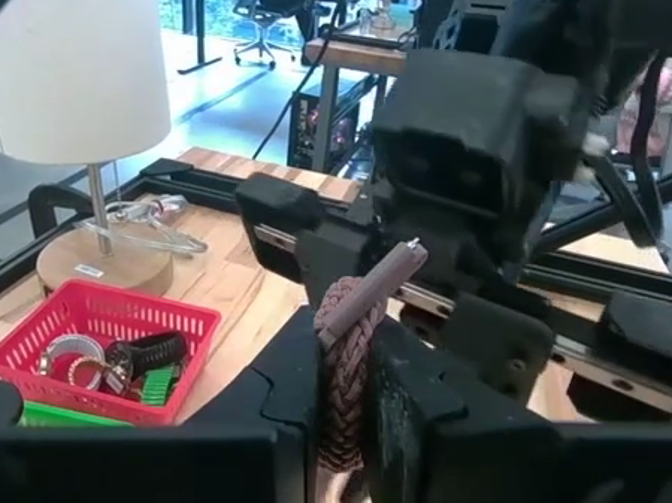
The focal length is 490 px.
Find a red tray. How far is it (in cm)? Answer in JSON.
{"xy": [108, 314], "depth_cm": 45.0}
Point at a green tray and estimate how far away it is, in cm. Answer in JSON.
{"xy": [58, 414], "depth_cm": 32.5}
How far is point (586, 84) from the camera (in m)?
0.172
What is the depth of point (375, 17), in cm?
212.8
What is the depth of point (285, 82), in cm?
416.8
